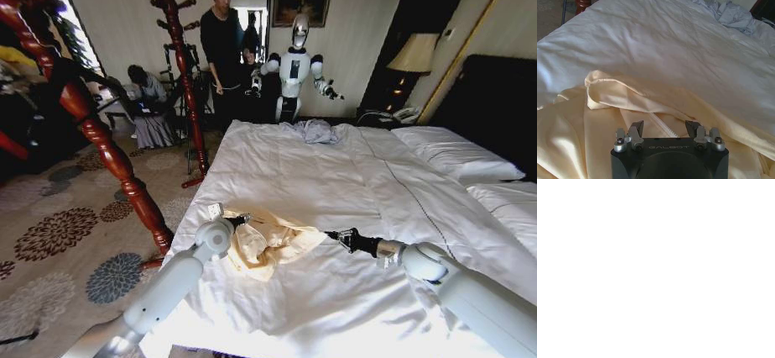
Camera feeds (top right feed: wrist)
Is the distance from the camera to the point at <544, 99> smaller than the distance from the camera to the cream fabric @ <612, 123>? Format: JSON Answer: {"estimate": false}
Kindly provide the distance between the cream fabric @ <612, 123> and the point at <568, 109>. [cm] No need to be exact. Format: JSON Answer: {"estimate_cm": 7}
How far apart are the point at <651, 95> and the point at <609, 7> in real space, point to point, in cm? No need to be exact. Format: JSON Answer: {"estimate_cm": 51}
